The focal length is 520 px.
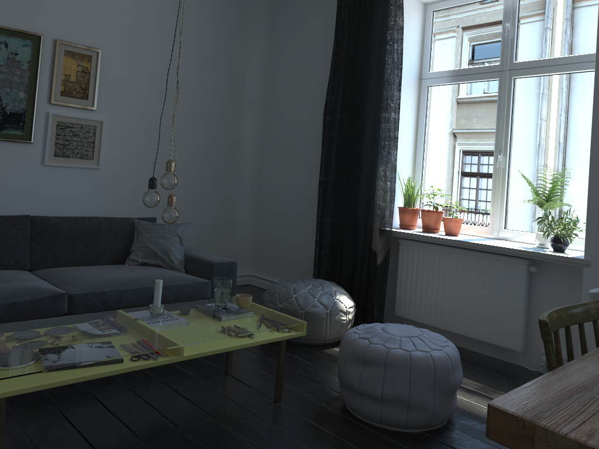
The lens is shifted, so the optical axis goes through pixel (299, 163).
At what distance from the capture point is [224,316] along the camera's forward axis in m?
10.6

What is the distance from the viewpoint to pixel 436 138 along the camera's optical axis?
4402 millimetres

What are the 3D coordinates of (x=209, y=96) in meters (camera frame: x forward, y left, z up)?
(4.89, 0.85, 0.64)

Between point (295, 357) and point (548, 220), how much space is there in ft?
6.04

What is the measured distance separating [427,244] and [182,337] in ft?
25.4

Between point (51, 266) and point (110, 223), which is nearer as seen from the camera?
point (51, 266)

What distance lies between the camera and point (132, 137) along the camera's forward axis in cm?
438

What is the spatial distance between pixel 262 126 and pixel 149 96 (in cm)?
128

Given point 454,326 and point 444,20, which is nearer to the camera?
point 454,326

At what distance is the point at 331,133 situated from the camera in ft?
14.5

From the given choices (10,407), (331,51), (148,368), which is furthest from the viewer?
(331,51)

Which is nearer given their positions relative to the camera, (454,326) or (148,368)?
(148,368)

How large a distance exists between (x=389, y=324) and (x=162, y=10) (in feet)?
10.8

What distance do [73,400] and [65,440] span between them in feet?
1.22

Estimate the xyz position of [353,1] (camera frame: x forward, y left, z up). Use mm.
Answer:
(4369, -454, 1372)

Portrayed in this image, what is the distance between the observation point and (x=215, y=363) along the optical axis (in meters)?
2.98

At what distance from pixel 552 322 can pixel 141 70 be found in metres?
3.89

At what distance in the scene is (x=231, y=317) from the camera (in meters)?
10.7

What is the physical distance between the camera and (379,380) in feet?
7.68

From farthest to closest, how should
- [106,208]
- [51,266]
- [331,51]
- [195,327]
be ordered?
[195,327] → [331,51] → [106,208] → [51,266]

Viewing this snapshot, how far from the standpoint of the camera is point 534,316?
10.9 feet

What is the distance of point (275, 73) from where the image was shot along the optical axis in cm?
528

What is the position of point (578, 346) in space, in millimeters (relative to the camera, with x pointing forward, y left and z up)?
(3134, -1696, -1116)
